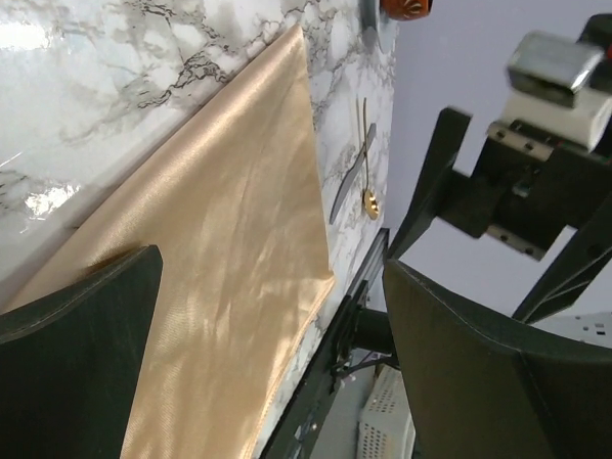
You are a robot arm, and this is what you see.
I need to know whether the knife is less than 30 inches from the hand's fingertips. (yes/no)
yes

